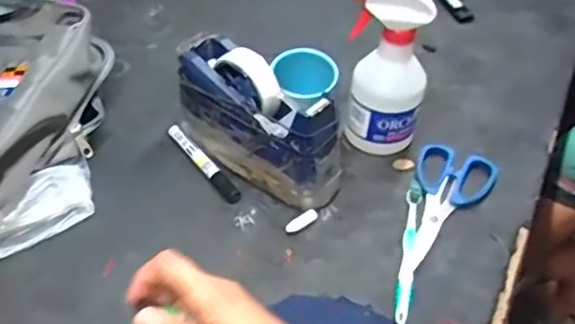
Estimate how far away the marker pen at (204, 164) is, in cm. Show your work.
Edges: (170, 126), (238, 202)
Physical size across the view ~ 11.5 cm
Size in the image = sqrt((238 - 170)**2 + (202 - 126)**2) = 102 px
Focal length ~ 600 px
Distance from the camera = focal length * physical size / size in the image = 600 * 11.5 / 102 = 67.6 cm
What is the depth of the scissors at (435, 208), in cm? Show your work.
Edges: (494, 164), (394, 319)
Physical size across the view ~ 18.7 cm
Size in the image = sqrt((494 - 394)**2 + (319 - 164)**2) = 184 px
Distance from the camera = focal length * physical size / size in the image = 600 * 18.7 / 184 = 61.0 cm
